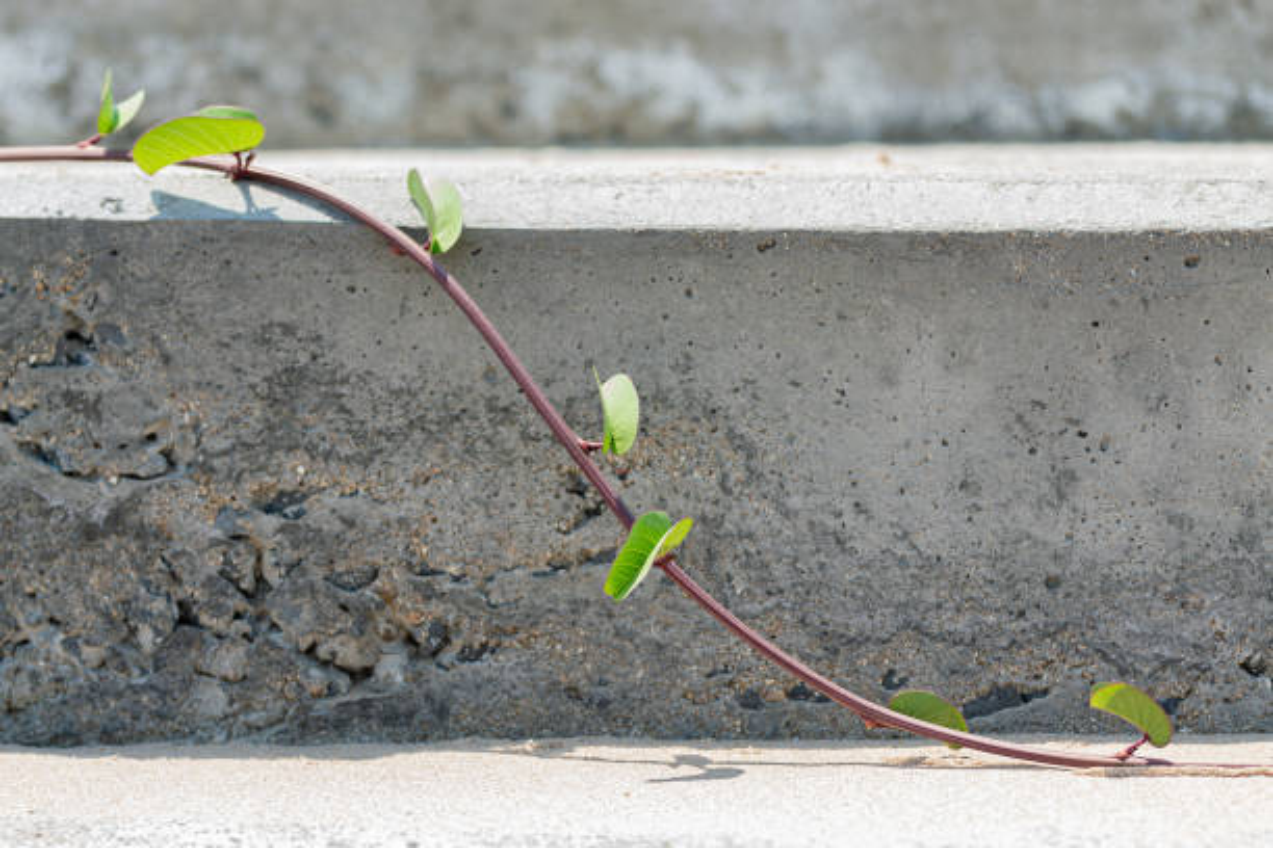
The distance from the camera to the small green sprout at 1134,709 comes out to 29 in.
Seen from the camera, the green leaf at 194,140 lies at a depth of 30 in.
